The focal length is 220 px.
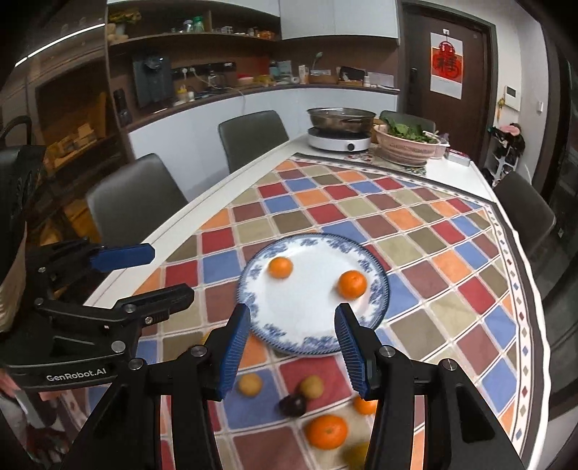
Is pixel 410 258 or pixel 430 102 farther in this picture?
pixel 430 102

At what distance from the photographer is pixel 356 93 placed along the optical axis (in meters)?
1.443

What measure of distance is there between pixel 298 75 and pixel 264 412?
92.47 inches

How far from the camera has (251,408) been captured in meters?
0.196

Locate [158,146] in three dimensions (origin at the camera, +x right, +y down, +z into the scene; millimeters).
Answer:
(-609, -466, 801)

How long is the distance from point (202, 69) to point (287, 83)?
32.71 inches

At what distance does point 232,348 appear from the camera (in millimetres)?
86

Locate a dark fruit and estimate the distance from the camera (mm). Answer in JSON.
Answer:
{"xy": [292, 404], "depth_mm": 180}

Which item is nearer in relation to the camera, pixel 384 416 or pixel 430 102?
pixel 384 416

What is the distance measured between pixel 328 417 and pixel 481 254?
1.376 ft

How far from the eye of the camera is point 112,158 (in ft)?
2.505

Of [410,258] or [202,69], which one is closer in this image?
[410,258]

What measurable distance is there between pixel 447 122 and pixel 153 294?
2.448 m

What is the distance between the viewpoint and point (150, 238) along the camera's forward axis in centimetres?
43.4

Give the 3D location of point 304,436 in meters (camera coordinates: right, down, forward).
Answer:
(0.013, 0.194, 0.170)

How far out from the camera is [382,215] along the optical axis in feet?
1.439

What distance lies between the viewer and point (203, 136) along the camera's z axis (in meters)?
1.007

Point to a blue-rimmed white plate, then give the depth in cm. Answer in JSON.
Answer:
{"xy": [307, 307], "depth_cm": 28.9}

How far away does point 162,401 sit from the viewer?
0.629 feet
